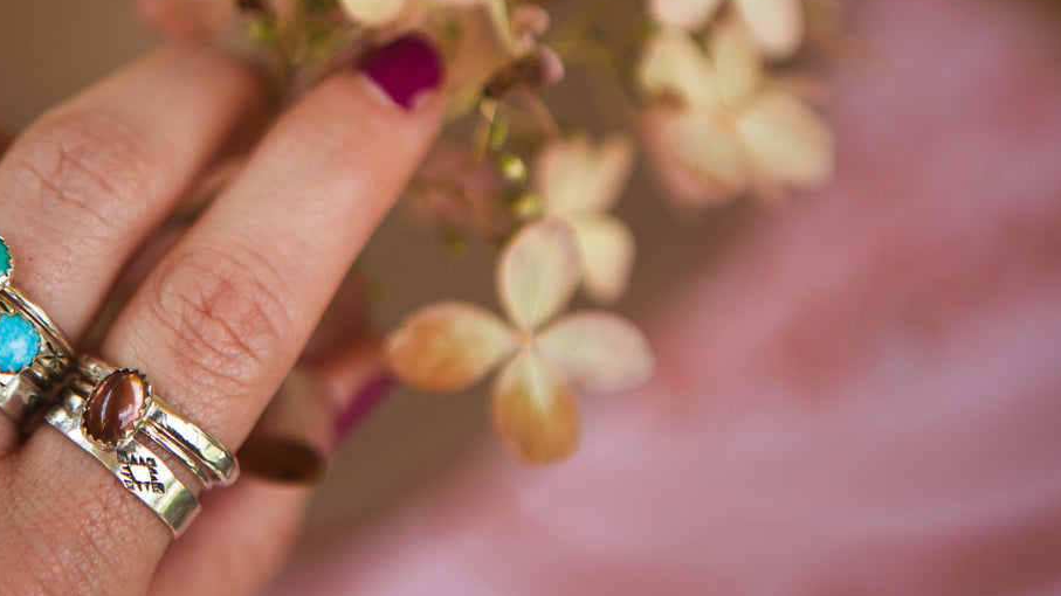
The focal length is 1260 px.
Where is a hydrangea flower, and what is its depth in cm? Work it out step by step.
Location: (528, 344)
Endpoints: (388, 344), (652, 351)
Apparent size = sqrt((652 - 388)**2 + (351 - 344)**2) = 264 px
Real size ~ 2.9 cm
Depth = focal length * real size / apparent size = 1260 * 2.9 / 264 = 13.8 cm
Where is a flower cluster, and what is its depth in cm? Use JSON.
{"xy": [525, 2], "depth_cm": 15.5}
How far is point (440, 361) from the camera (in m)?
0.136
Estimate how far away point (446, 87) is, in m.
0.144
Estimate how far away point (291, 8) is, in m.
0.141
